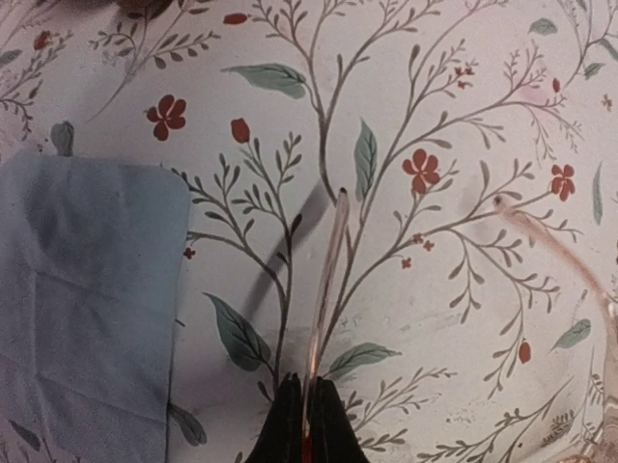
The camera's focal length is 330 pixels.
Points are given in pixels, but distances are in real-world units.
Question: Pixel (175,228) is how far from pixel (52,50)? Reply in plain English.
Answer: 112 millimeters or so.

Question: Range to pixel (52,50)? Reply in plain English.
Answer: 108 millimeters, roughly.

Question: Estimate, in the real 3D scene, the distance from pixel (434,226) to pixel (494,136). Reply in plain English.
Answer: About 47 millimeters.

